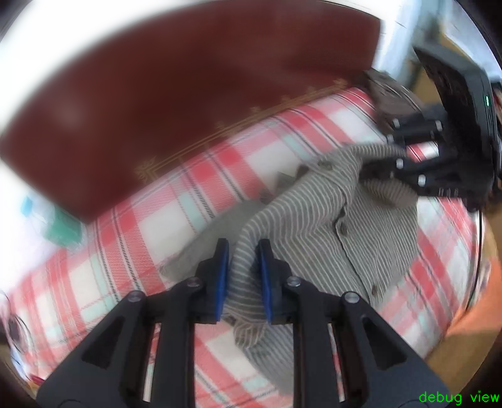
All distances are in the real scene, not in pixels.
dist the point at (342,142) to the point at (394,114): 185 millimetres
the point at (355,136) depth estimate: 333 millimetres
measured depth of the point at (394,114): 314 millimetres
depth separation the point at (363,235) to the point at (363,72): 181 millimetres
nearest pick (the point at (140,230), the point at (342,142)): The point at (140,230)
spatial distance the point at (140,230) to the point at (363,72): 674 millimetres
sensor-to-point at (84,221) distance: 285 millimetres
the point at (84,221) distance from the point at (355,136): 575 millimetres
